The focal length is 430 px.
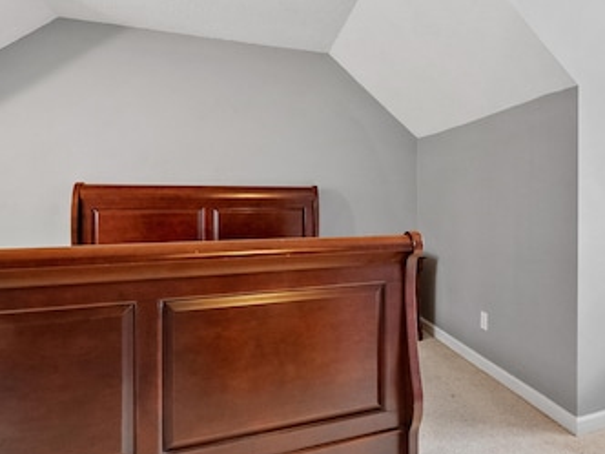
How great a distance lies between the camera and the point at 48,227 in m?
3.37

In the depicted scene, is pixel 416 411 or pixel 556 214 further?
pixel 556 214

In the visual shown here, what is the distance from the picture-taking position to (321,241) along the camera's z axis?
1.31 meters

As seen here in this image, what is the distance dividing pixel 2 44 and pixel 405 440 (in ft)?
11.0

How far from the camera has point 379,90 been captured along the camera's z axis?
11.2ft

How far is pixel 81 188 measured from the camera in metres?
3.22

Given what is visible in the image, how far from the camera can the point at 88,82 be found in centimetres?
337

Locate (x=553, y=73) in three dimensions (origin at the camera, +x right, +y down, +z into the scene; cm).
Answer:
(123, -75, 188)

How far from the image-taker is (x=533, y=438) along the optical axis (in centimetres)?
185

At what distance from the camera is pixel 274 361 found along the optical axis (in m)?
1.33

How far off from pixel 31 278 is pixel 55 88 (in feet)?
8.36

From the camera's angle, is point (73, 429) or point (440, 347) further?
point (440, 347)

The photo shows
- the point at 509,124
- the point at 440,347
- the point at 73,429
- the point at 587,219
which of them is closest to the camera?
the point at 73,429

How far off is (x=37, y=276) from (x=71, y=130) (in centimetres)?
244

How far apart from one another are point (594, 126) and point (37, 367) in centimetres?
226

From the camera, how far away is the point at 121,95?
11.2 ft

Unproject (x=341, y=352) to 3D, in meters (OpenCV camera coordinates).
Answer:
(0.14, 0.40, 1.37)

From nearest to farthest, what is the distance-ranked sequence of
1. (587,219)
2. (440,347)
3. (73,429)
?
(73,429)
(587,219)
(440,347)

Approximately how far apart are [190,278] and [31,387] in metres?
0.42

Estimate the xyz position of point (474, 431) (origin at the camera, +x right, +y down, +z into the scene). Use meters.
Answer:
(0.86, 1.01, 1.99)

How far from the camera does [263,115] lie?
3.52 metres

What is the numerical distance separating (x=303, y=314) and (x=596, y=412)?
1.65 meters

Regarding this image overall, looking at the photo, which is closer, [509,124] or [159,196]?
[509,124]
